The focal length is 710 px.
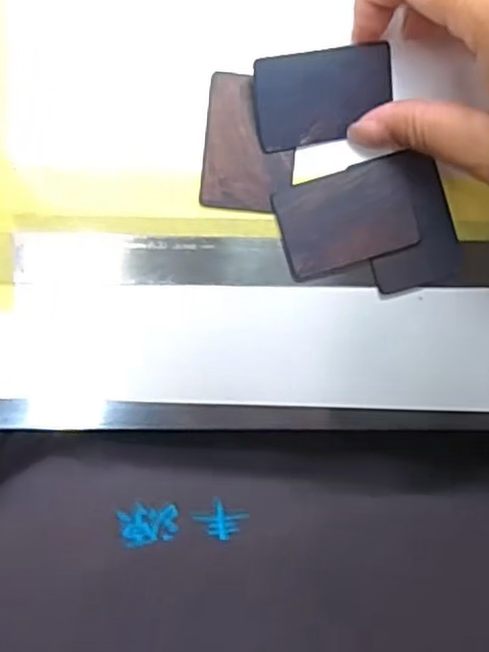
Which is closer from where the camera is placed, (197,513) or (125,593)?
(125,593)

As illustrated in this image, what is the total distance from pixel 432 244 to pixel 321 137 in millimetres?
60

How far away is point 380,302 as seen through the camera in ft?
0.91

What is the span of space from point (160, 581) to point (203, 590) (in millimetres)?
12

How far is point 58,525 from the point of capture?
0.22 meters

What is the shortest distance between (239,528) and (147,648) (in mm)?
46

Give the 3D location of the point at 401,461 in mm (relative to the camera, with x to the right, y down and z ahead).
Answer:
(63, 53, 295)

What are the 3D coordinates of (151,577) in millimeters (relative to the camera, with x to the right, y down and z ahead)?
(-25, 67, 203)

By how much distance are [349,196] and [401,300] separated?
0.05 meters

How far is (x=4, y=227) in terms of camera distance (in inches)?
10.34

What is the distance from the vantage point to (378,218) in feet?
0.87

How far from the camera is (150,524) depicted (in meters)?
0.22

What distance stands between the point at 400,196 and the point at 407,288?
0.119ft

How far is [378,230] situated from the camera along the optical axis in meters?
0.27

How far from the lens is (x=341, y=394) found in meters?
0.28

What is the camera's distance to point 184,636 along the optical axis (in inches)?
7.47

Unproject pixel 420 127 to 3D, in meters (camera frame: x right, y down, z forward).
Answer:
(0.061, -0.069, 0.238)

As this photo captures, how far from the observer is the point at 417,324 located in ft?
0.91
